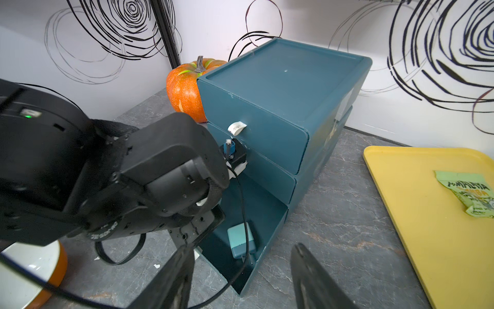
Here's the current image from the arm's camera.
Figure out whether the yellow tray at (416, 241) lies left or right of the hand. For the yellow tray at (416, 241), it's right.
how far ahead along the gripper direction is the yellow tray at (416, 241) 5.8 inches ahead.
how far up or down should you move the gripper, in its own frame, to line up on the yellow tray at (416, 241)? Shift 6.9 inches down.
